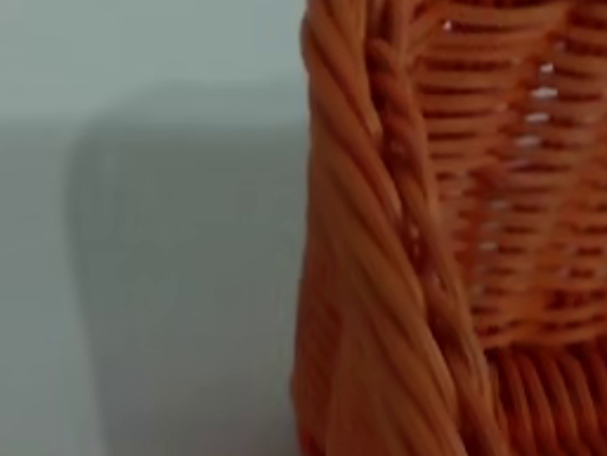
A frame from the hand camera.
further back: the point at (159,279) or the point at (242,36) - The point at (242,36).
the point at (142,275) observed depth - 28.8 cm.
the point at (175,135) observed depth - 31.0 cm.
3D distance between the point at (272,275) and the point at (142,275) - 2.9 cm.
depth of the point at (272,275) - 30.0 cm.
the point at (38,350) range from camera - 27.0 cm.
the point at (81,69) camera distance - 31.0 cm.
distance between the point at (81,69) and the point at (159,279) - 5.3 cm.
